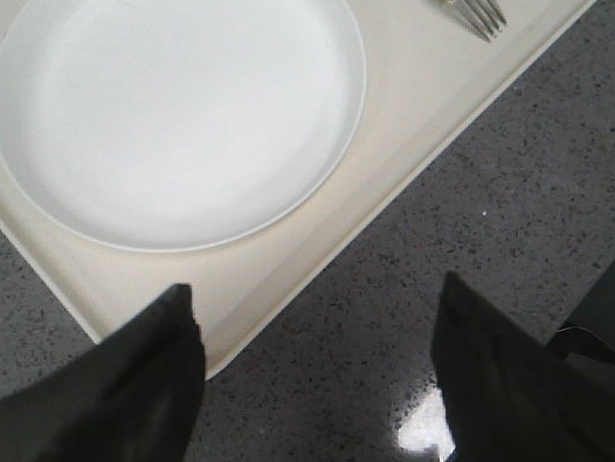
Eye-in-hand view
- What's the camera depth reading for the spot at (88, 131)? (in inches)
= 11.6
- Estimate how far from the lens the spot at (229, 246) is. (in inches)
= 10.9
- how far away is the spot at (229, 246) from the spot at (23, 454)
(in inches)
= 8.4
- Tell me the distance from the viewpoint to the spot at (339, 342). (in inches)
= 10.4
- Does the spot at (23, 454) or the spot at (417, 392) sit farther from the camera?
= spot at (417, 392)
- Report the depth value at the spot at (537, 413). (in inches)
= 3.1
